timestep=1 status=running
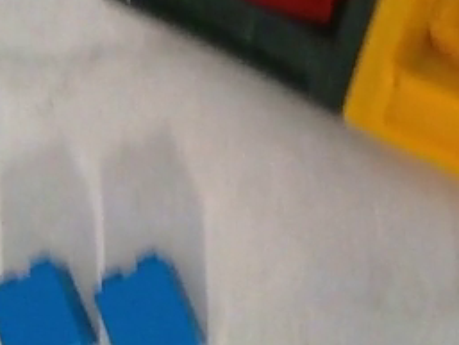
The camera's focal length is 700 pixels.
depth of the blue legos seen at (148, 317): 27.7 centimeters
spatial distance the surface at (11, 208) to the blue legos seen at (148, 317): 8.7 centimeters
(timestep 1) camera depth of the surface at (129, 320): 27.8 centimeters
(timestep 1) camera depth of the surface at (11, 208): 31.8 centimeters
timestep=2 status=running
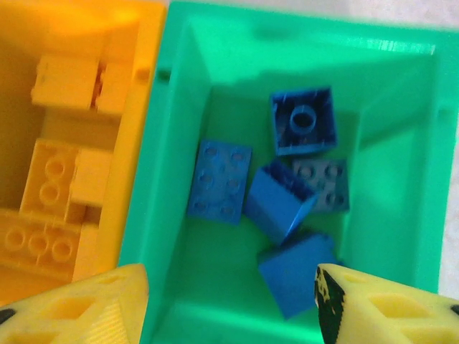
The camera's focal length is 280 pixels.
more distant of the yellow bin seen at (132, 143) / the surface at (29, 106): the surface at (29, 106)
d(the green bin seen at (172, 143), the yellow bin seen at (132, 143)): 1.7 centimeters
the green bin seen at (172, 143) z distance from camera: 12.4 centimeters
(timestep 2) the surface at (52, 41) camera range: 15.6 centimeters
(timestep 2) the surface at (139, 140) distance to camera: 11.9 centimeters
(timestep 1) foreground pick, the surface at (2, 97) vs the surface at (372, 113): the surface at (372, 113)
